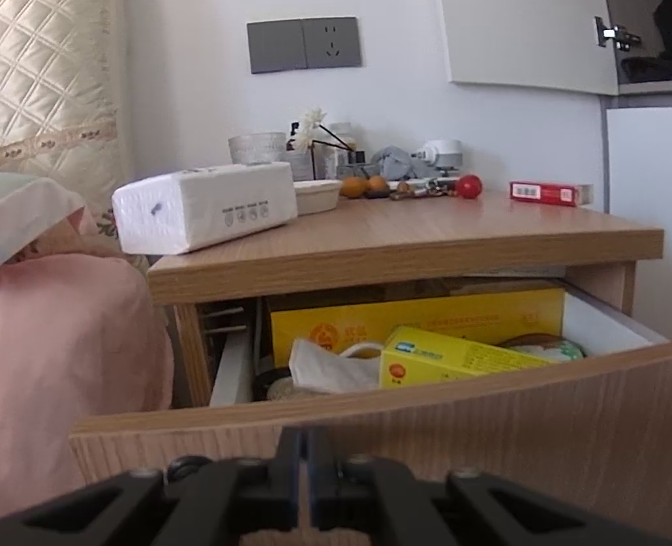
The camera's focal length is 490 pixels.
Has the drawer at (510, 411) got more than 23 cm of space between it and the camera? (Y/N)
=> N.
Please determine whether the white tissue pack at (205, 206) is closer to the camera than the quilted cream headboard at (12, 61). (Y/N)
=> Y.
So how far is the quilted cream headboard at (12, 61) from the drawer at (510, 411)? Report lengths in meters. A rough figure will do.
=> Approximately 0.68 m.
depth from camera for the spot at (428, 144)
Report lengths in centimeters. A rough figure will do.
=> Approximately 70 cm.
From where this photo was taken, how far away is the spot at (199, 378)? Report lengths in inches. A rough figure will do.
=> Approximately 13 in.
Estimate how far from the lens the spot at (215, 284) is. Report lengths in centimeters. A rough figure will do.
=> Approximately 30 cm.
